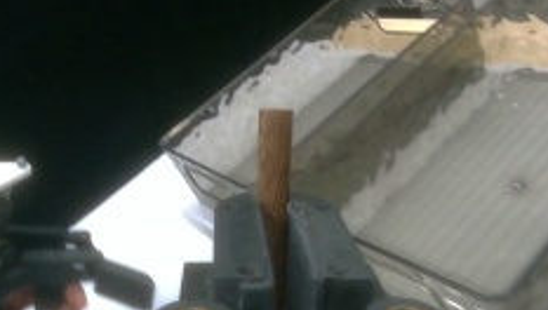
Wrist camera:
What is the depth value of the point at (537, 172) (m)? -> About 0.366 m
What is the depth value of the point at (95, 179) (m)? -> About 1.349 m
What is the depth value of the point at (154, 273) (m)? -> About 0.445 m
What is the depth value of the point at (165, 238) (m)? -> About 0.480 m
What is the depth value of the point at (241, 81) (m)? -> About 0.509 m
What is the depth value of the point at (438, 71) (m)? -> About 0.415 m
